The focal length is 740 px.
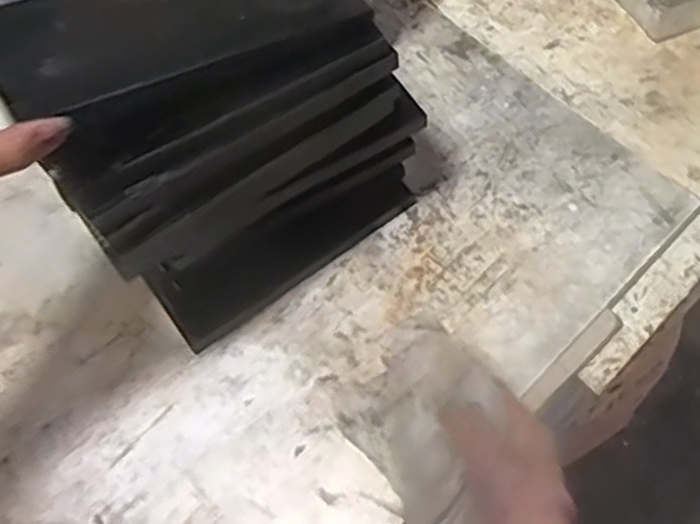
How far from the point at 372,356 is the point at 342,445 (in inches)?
2.60

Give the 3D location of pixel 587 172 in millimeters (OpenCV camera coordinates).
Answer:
(210, -79, 627)

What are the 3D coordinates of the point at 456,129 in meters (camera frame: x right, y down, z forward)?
(0.098, -0.124, 0.671)

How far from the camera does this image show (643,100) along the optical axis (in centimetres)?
67.4

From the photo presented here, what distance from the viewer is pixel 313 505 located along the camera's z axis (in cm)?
53.6

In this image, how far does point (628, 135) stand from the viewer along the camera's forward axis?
2.143ft

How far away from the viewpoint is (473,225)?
618 mm

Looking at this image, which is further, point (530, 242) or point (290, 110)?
point (530, 242)

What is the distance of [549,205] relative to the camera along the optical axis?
61.6 cm

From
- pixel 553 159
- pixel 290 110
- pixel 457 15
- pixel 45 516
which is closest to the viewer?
pixel 290 110

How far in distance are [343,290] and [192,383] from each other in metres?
0.13

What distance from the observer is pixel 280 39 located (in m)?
0.43

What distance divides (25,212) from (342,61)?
354 mm

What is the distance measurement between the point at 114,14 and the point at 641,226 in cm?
42.1

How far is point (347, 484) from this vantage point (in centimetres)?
53.8

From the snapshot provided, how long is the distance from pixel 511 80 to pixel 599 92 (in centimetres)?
8.9

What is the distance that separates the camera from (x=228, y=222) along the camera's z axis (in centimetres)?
52.5

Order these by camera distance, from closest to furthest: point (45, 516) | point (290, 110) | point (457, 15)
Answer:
point (290, 110) < point (45, 516) < point (457, 15)

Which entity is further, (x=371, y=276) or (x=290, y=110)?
(x=371, y=276)

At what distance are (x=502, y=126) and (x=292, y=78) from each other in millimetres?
277

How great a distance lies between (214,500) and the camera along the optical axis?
54.9cm

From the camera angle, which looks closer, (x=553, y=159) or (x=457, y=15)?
(x=553, y=159)

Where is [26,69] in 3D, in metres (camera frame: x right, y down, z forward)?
(-0.162, -0.102, 0.408)
